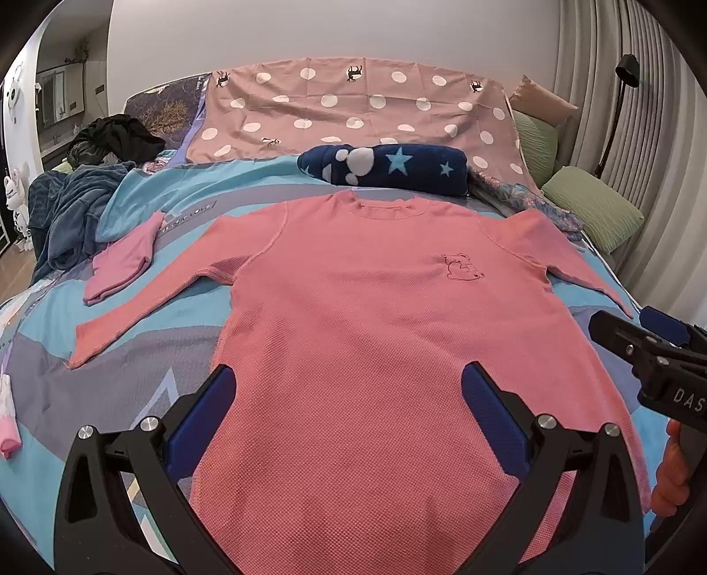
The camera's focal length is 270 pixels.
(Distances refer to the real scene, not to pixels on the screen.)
est. distance pixel (316, 290) to pixel (435, 419): 152 millimetres.
depth at pixel (302, 392): 178 millimetres.
extra camera distance pixel (316, 290) compared to pixel (435, 419): 85 millimetres.
